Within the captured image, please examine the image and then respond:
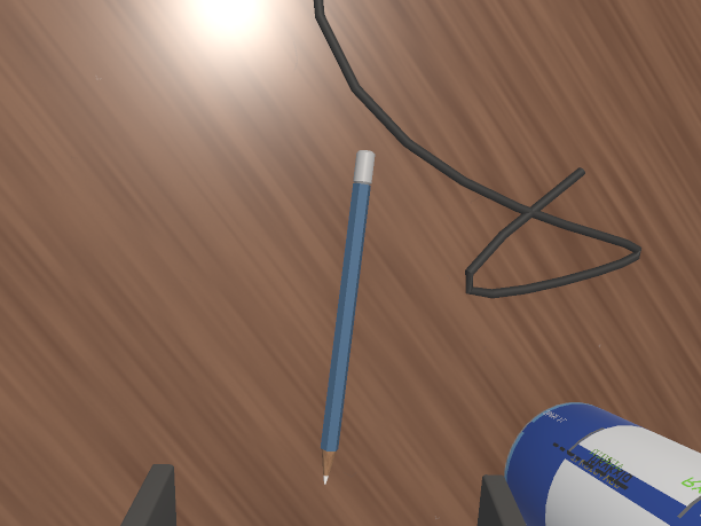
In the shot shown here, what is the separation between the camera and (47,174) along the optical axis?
20.4 centimetres

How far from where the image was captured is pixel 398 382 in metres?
0.24

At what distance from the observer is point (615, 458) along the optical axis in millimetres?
208

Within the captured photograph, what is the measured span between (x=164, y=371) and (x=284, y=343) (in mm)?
48

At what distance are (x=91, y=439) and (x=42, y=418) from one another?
19mm

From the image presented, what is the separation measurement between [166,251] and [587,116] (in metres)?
0.20

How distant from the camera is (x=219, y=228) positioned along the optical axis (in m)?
0.22

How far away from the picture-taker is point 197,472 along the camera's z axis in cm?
22.4

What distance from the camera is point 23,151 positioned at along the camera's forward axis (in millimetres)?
202

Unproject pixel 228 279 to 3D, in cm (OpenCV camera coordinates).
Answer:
(-4.9, 0.6, 22.3)

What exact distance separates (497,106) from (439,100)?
0.090 ft

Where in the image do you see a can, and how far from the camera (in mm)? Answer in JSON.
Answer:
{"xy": [622, 492], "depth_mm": 195}

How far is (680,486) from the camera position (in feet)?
0.60

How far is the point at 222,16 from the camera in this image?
0.22 m

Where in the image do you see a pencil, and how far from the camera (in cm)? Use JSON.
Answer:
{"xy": [346, 308], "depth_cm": 22.8}

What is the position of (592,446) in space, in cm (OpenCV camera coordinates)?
(9.3, 7.0, 22.0)
